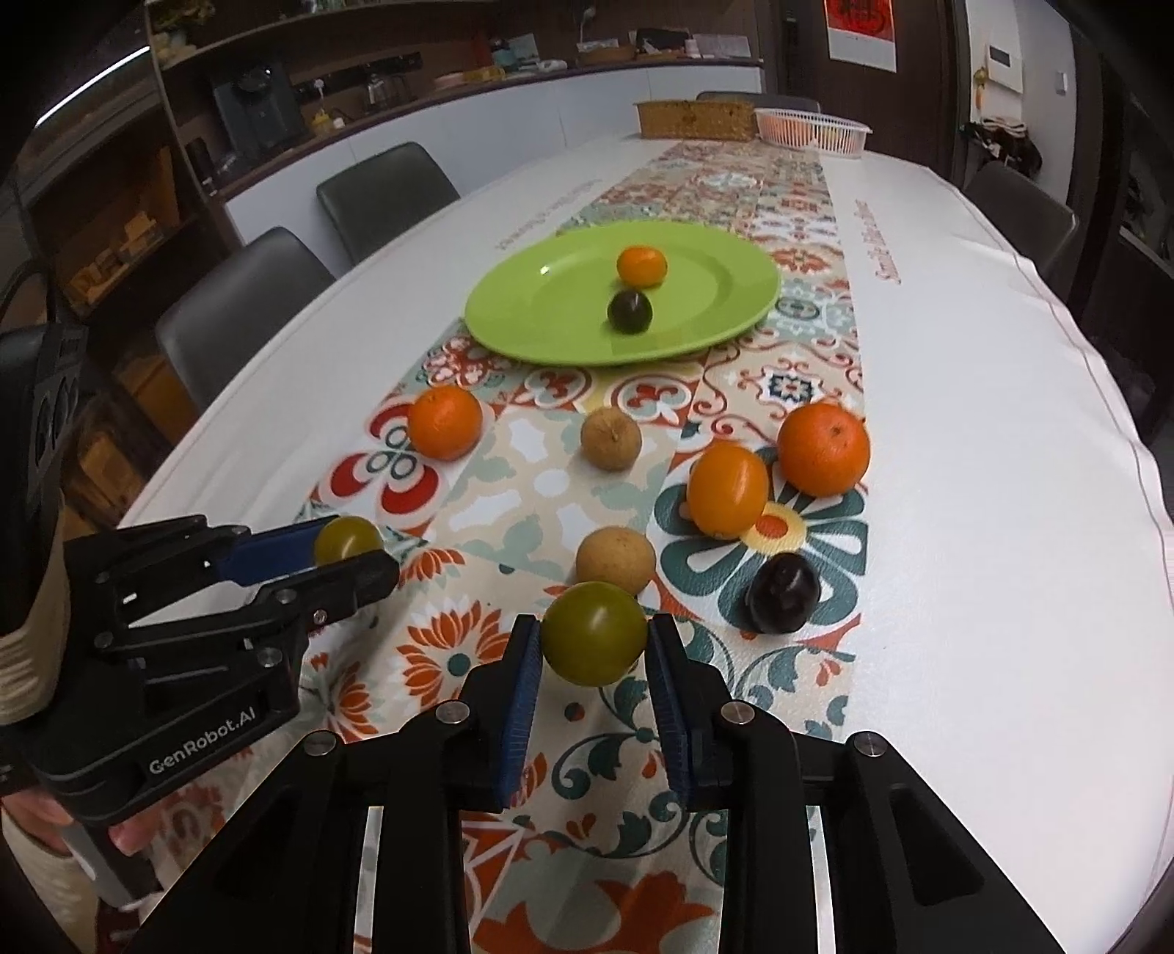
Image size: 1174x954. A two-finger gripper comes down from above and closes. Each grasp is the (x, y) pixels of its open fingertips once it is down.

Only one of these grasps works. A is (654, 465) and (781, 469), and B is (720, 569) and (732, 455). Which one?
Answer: B

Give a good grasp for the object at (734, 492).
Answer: [[661, 498], [789, 514]]

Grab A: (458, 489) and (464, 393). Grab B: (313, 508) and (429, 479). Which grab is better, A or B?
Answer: A

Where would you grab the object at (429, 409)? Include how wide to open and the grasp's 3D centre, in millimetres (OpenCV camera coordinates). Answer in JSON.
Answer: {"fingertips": [[389, 458], [521, 423]], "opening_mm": 77, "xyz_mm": [-74, -33, 227]}

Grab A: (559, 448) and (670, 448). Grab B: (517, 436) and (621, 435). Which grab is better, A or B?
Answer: A

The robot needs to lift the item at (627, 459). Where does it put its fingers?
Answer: [[562, 462], [664, 443]]

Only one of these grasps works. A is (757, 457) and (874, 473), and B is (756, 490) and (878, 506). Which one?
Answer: A

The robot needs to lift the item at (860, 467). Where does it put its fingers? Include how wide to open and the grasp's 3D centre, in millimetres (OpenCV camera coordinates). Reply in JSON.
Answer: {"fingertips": [[753, 445], [883, 493]], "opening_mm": 63, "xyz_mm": [98, -16, 180]}

